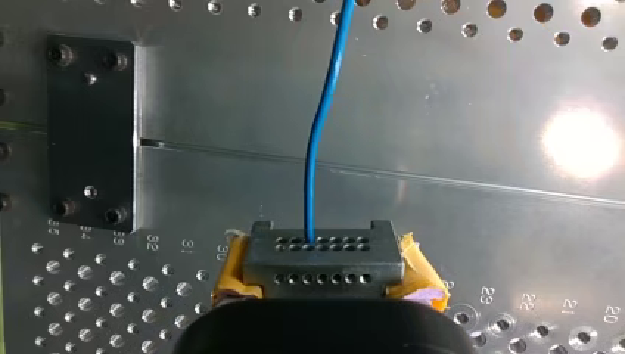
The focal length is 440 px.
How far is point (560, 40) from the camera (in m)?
0.199
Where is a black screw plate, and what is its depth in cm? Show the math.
Position in the image: (92, 149)
Endpoints: (89, 38), (92, 225)
Size in pixels = √((92 − 89)² + (225 − 38)²) = 187 px
Physical size ≈ 9.8 cm
Distance from the camera = focal length × physical size / size in pixels = 440 × 9.8 / 187 = 23.1 cm
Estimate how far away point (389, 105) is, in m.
0.213
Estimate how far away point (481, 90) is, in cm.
20.6
